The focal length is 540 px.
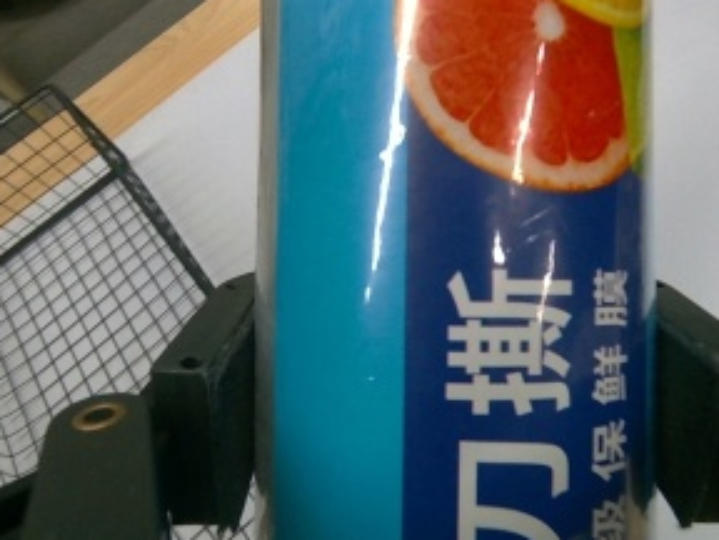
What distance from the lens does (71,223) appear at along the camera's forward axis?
0.37m

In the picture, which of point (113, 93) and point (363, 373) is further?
point (113, 93)

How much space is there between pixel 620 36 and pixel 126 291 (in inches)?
12.96

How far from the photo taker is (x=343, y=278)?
65 mm

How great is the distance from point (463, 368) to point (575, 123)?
0.03 metres

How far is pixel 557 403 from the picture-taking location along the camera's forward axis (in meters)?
0.06

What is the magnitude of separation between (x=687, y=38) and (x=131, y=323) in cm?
37.9

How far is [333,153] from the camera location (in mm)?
66

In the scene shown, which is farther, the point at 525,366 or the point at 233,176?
the point at 233,176

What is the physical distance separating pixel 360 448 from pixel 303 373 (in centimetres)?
1.1

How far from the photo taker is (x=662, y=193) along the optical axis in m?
0.28

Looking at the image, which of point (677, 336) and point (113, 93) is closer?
point (677, 336)

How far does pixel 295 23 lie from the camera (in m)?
0.07

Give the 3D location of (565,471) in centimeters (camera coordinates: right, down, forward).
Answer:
(2.4, 2.4, 6.2)

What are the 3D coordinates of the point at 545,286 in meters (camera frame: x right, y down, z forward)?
(0.022, 0.002, 0.063)

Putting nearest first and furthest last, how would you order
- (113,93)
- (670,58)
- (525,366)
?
(525,366)
(670,58)
(113,93)

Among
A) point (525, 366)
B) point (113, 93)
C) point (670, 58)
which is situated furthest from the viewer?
point (113, 93)

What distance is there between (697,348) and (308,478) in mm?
55

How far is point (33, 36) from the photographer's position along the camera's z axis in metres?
1.54

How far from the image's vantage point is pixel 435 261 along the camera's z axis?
6.2 cm

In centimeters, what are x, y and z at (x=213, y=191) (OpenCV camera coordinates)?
(-9.5, -5.1, 35.9)

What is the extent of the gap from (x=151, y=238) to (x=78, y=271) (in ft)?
0.17

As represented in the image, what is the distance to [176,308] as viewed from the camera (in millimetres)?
326
